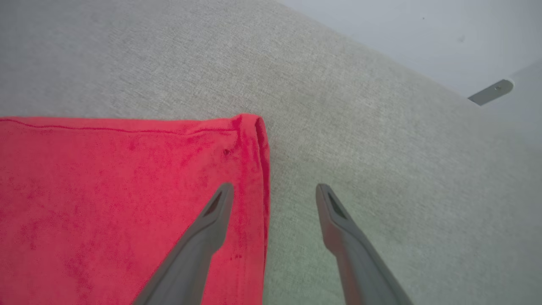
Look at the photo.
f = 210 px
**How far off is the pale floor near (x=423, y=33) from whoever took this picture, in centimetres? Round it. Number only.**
32

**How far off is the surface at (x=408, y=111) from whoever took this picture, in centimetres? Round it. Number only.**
20

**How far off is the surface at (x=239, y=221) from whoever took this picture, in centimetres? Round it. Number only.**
15

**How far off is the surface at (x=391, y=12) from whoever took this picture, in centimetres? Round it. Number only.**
31

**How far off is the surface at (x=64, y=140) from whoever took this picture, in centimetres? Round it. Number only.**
15

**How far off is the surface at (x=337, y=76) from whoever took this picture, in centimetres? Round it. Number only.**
20

